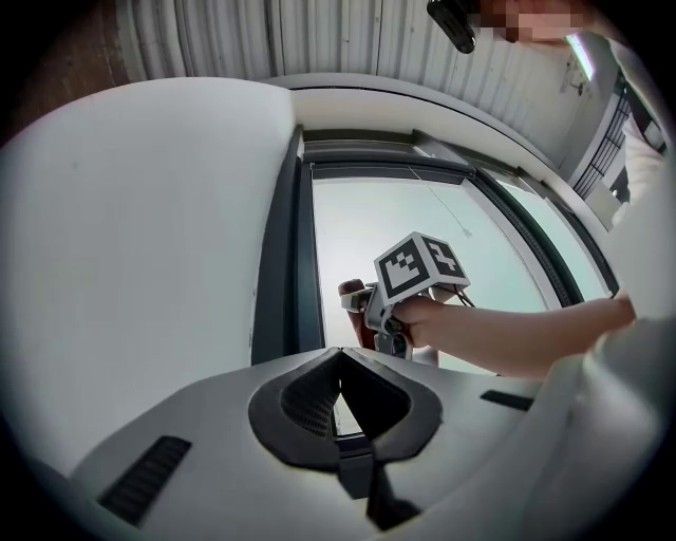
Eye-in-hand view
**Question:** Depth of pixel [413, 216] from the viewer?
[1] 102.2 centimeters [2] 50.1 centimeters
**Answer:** [2] 50.1 centimeters

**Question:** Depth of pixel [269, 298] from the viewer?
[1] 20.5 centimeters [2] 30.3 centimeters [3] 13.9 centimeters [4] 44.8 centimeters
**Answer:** [1] 20.5 centimeters

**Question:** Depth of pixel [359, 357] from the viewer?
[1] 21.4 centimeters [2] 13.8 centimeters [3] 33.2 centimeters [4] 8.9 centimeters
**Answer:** [4] 8.9 centimeters

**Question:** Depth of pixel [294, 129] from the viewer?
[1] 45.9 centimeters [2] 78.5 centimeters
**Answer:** [2] 78.5 centimeters

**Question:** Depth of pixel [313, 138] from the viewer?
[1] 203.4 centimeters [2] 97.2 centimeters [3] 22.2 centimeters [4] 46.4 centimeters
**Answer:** [2] 97.2 centimeters

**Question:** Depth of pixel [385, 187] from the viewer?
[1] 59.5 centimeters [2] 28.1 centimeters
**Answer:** [1] 59.5 centimeters

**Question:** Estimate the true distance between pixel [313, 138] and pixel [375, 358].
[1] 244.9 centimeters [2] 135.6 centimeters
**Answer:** [2] 135.6 centimeters

